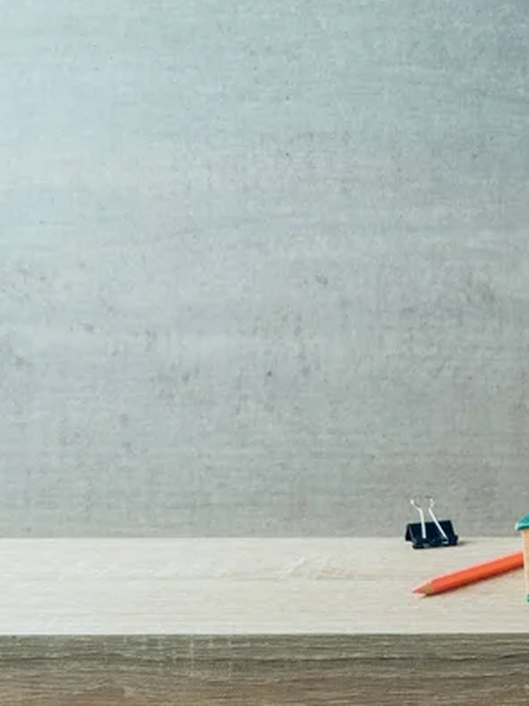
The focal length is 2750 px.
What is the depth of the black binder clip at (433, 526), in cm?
160.0
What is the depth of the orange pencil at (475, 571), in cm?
151.0
